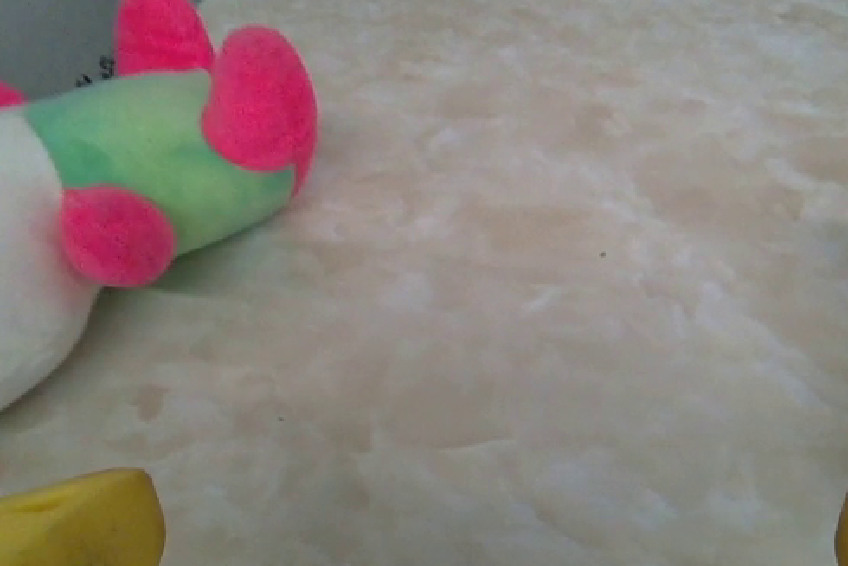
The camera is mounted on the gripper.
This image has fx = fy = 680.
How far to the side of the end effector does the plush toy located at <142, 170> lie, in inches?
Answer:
Left: 4.4in.
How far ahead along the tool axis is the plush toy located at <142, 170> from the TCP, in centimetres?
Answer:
Around 13.5cm.
